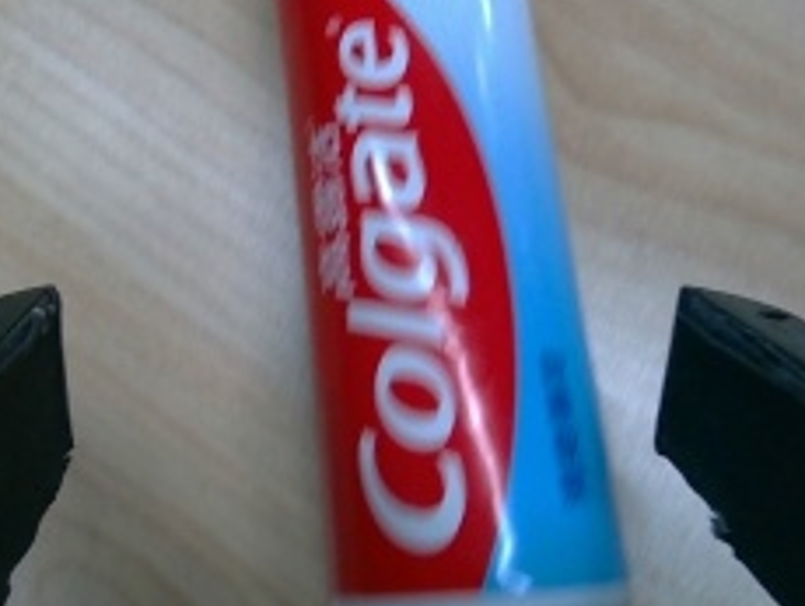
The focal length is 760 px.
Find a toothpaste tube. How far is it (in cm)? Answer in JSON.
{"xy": [481, 572], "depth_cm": 8.9}
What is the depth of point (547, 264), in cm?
9.8
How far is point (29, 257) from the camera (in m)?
0.138
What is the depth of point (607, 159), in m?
0.134
